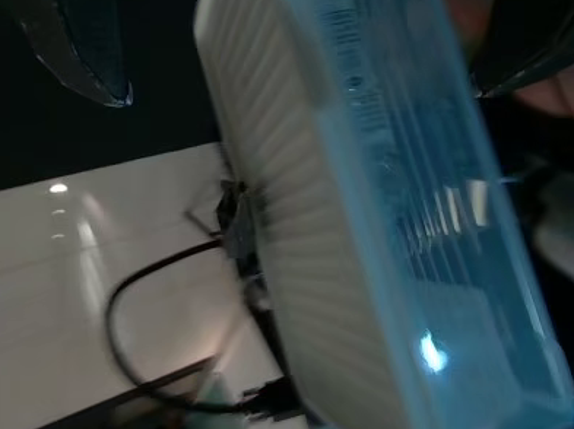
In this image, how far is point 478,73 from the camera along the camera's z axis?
0.372 feet

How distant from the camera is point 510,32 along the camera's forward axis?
98 millimetres

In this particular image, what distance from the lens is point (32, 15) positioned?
7.3cm

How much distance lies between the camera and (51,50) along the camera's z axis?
3.19 inches

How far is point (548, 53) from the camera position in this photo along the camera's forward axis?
0.295ft
